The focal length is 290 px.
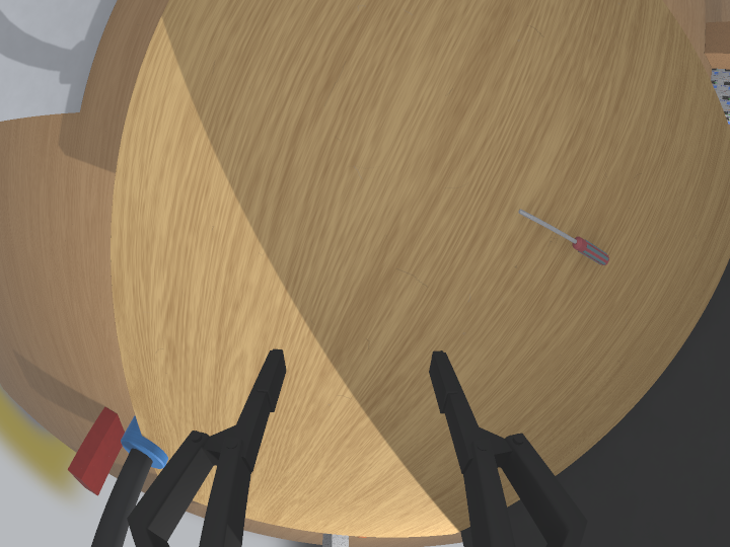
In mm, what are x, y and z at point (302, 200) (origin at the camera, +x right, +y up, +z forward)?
(-40, 47, 178)

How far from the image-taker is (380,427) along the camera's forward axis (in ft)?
0.933

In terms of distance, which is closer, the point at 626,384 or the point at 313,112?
the point at 313,112

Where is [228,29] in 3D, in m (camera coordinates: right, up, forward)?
(-0.087, 0.156, 0.123)

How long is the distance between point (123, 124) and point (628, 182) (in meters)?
1.243

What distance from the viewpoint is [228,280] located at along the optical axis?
0.200m

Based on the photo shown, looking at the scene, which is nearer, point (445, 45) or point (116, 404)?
point (445, 45)

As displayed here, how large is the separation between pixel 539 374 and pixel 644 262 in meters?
0.173

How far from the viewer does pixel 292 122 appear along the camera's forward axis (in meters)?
0.155

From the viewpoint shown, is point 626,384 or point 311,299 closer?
point 311,299

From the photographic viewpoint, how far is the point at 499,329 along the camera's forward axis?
0.230 m

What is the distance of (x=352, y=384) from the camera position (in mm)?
250

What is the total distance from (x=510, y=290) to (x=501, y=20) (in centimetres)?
20.4

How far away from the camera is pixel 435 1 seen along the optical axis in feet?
0.396

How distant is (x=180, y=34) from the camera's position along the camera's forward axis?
119 mm

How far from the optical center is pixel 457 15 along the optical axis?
12.5 cm

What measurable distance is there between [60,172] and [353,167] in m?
1.423
